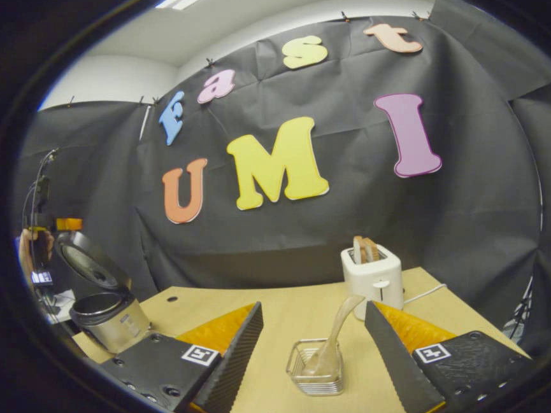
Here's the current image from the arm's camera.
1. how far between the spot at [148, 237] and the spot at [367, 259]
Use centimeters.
Approximately 114.9 cm.
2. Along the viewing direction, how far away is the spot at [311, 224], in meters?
Approximately 0.659 m.
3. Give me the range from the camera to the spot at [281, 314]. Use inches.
Approximately 20.3 in.
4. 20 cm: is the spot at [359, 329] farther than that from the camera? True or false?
True.
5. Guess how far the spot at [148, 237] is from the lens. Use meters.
Approximately 1.058 m.
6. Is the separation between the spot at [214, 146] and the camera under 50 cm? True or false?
False.
